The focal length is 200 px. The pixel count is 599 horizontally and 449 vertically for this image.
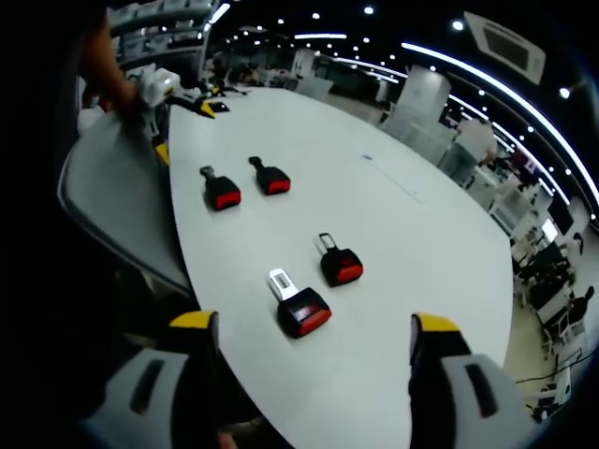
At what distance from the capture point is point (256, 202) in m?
0.344

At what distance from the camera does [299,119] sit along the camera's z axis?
84.0 cm

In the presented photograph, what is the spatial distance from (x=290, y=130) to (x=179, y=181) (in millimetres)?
488

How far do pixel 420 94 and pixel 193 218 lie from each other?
5586mm

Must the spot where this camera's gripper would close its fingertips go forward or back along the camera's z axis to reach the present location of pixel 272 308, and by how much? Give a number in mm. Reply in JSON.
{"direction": "forward", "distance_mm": 94}

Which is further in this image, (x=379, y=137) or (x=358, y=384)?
(x=379, y=137)

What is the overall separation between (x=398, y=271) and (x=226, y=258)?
27.3 cm

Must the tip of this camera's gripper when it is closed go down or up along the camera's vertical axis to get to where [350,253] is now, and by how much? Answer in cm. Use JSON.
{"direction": "up", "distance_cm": 2.6}

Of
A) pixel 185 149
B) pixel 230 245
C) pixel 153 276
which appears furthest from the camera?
pixel 185 149

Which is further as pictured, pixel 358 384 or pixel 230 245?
pixel 230 245

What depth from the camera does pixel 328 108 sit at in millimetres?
1281

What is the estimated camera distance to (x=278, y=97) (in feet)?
4.118

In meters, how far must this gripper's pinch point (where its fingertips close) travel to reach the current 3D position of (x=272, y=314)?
0.105

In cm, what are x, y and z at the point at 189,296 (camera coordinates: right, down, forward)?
(-14.8, 8.6, 21.0)

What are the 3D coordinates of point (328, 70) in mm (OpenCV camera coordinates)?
(635, -4487, 4256)

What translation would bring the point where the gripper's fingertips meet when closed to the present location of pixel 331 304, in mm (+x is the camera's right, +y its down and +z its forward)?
(30, 36, 115)

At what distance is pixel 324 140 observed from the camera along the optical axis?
2.211 feet

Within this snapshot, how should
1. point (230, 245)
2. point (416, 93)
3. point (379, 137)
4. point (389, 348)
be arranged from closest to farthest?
point (389, 348) < point (230, 245) < point (379, 137) < point (416, 93)

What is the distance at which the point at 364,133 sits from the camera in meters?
0.953

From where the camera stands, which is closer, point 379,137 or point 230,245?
point 230,245

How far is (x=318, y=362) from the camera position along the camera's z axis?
0.183 m

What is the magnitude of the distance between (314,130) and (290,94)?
1.102 meters

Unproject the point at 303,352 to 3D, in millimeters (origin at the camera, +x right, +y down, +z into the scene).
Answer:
(-2, 137, 189)

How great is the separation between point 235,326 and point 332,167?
455mm

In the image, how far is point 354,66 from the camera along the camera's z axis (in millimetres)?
4049

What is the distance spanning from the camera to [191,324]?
0.072m

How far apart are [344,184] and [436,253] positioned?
10.75 inches
